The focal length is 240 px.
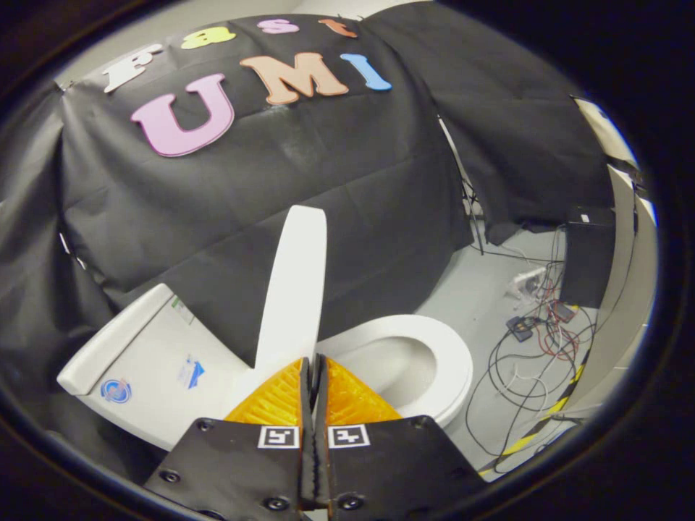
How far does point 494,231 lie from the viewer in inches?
48.66

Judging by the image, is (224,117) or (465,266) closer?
(224,117)

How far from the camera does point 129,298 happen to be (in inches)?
17.91

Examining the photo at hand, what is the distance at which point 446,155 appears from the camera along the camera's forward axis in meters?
0.955

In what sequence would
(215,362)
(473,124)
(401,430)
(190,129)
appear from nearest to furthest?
1. (401,430)
2. (215,362)
3. (190,129)
4. (473,124)

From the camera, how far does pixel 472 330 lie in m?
0.796

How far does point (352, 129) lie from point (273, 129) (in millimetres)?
272

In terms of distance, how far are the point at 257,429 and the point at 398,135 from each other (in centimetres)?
99.5

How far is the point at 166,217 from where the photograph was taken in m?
0.512

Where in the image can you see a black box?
(588, 264)

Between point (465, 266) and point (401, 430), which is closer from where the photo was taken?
point (401, 430)

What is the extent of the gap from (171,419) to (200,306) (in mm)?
465

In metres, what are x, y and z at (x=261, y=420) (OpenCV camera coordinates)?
(-0.031, 0.073, 0.068)

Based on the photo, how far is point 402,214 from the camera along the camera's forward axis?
0.864 m

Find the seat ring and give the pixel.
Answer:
[438,354]

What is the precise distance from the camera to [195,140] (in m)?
0.495

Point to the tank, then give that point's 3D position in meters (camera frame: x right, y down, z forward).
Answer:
(152,354), at (-0.292, 0.165, 0.241)

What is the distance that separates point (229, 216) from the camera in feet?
1.959

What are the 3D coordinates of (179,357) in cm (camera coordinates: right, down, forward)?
(-28.1, 18.9, 29.8)

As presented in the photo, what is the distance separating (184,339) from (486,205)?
1477mm
